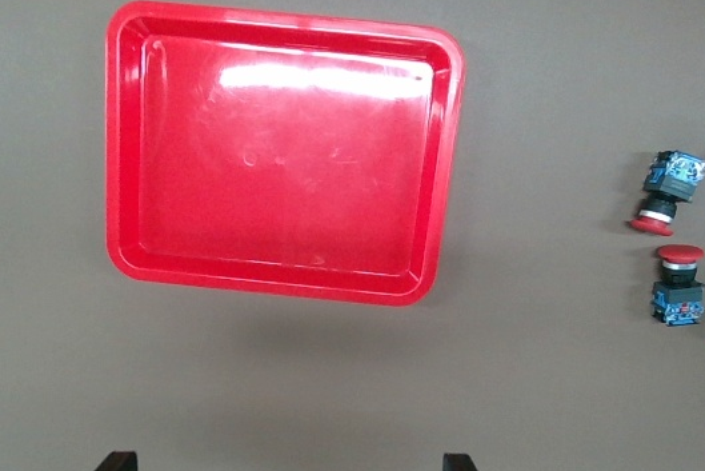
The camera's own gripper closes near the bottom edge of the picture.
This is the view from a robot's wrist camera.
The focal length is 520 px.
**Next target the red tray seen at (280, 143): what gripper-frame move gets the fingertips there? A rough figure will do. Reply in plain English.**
I can touch the red tray seen at (280, 143) with my fingertips by moving 1 inch to the left, 6 inches up and 14 inches forward.

